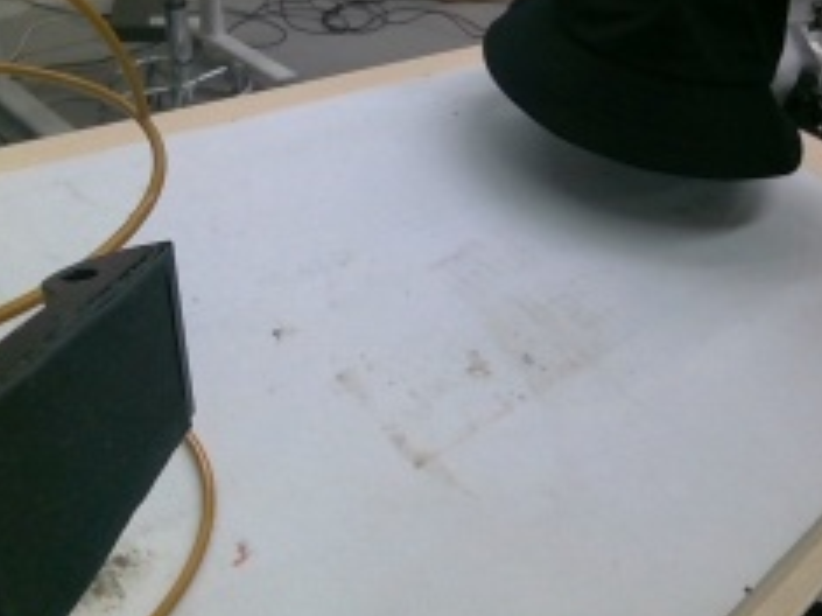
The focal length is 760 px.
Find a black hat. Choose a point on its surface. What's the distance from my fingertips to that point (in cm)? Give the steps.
Where the fingertips would meet: at (537, 284), depth: about 11.4 cm
Black hat: at (627, 50), depth: about 56.7 cm
Ahead = object depth - fingertip depth = 56.7 - 11.4 = 45.3 cm
Right of the fingertips: about 10.6 cm
Down from the fingertips: about -14.5 cm
Distance = sqrt(ahead^2 + right^2 + down^2) = sqrt(45.3^2 + 10.6^2 + (-14.5)^2) = 48.7 cm
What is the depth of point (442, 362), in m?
0.437
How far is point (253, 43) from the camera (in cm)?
232.1
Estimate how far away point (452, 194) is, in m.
0.583
